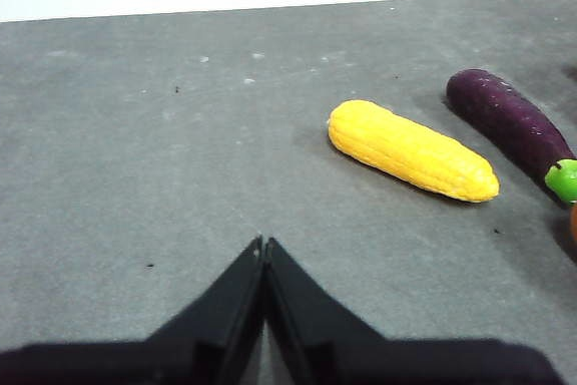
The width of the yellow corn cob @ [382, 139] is 1.6 inches.
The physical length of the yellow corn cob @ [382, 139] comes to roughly 5.2 inches.
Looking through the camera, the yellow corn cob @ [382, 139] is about 13.0 inches away.
